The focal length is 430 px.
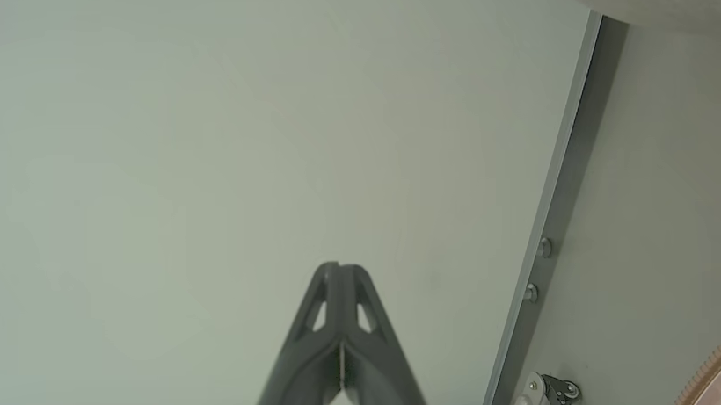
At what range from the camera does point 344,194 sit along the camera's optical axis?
68.8 centimetres

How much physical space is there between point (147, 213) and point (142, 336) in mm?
240

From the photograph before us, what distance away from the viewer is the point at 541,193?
0.74m

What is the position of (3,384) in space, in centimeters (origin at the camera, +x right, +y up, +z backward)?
(-65.0, -33.0, -69.7)

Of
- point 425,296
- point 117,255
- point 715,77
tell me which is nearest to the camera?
point 715,77

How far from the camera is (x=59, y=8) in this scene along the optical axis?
0.52m

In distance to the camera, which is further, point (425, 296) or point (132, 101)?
point (425, 296)

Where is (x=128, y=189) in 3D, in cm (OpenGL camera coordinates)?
(-34.4, 2.0, -61.8)

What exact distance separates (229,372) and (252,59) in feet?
1.85

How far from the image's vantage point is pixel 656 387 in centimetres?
59.3

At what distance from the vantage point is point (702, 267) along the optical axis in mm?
540

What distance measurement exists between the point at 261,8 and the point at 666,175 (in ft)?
1.89

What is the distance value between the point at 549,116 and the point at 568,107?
31 mm

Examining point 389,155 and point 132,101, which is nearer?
point 132,101

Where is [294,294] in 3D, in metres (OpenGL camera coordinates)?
(-0.116, -0.162, -0.738)

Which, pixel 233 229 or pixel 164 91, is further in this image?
pixel 233 229

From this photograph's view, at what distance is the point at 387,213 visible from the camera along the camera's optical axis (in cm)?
71.2

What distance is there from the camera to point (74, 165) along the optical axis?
59.0 cm

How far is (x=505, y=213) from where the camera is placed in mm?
746

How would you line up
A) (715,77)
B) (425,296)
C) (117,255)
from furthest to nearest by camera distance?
1. (425,296)
2. (117,255)
3. (715,77)

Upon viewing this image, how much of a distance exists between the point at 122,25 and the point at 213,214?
282mm

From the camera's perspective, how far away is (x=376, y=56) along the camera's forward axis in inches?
24.34

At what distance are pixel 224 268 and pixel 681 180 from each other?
0.66m
